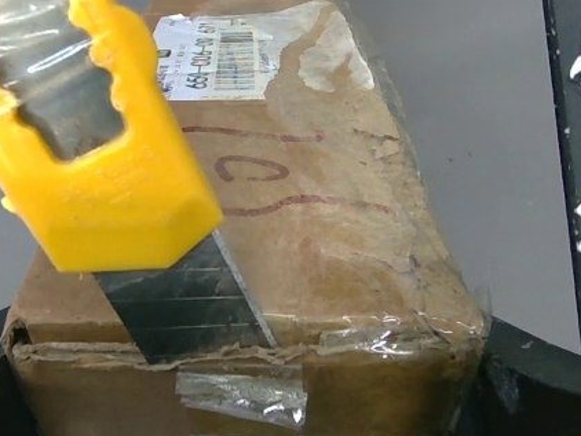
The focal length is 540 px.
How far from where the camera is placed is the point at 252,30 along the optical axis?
0.575ft

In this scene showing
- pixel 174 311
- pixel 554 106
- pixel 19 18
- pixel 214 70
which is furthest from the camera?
pixel 554 106

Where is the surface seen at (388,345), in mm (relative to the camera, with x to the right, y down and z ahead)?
(14, 18, 80)

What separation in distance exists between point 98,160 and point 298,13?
0.473ft

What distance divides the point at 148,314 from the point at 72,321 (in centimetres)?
1.2

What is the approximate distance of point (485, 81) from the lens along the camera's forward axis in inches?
10.88

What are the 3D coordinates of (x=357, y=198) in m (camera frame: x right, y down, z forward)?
(0.012, -0.004, 0.101)

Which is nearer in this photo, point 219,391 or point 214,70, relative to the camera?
point 219,391

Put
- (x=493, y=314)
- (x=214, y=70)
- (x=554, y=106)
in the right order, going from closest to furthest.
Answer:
(x=214, y=70)
(x=554, y=106)
(x=493, y=314)

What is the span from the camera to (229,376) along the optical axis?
0.077m

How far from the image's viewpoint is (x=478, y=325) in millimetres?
83

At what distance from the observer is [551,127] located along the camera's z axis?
0.882ft

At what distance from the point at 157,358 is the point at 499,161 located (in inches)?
9.55

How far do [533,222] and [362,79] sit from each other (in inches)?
6.87

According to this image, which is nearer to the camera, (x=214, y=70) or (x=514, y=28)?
(x=214, y=70)

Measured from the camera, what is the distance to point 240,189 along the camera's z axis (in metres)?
0.102

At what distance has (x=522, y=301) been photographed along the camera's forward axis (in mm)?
285

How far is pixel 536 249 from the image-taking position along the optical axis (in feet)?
0.917

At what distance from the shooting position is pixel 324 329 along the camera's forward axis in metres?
0.078

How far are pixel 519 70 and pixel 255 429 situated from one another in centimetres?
24.4

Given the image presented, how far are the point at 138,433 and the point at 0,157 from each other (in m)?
0.050

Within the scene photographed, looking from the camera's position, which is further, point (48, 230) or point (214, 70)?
point (214, 70)

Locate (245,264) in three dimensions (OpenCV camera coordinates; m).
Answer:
(-0.007, 0.007, 0.086)
